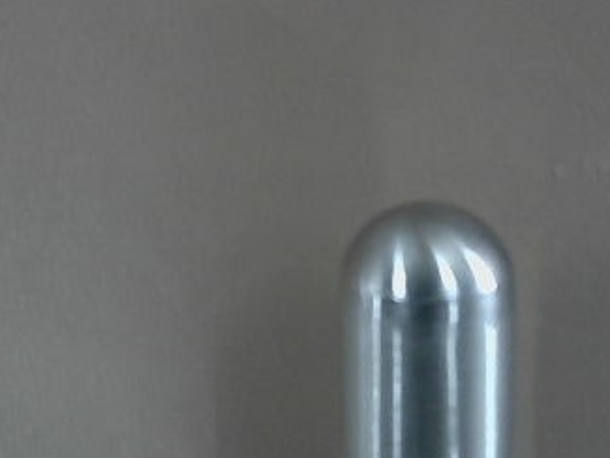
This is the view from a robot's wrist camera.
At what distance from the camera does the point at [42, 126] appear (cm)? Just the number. 17.5
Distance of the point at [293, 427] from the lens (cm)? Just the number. 19.5
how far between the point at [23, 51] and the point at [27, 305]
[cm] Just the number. 5.5
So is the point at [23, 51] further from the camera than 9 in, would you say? no
